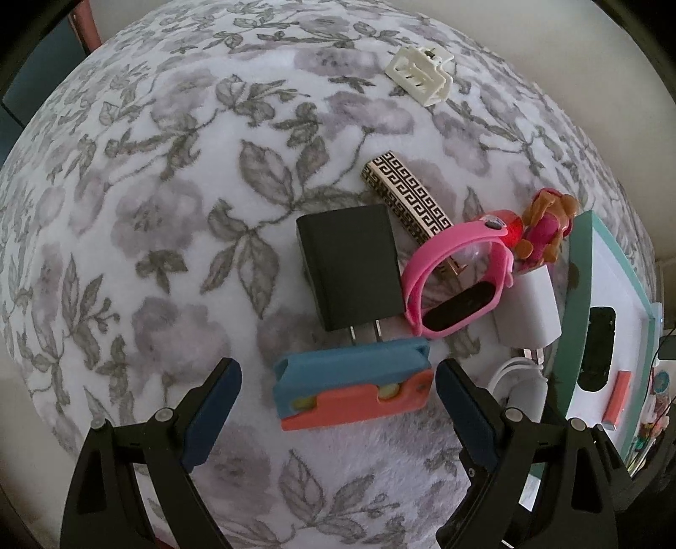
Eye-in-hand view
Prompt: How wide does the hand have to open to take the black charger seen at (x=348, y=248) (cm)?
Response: Somewhere near 4 cm.

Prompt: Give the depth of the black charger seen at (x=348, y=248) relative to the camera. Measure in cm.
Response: Roughly 11 cm.

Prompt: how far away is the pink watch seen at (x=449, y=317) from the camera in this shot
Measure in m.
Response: Estimated at 0.12 m.

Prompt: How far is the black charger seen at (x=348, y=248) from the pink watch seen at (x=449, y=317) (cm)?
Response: Close to 6 cm.

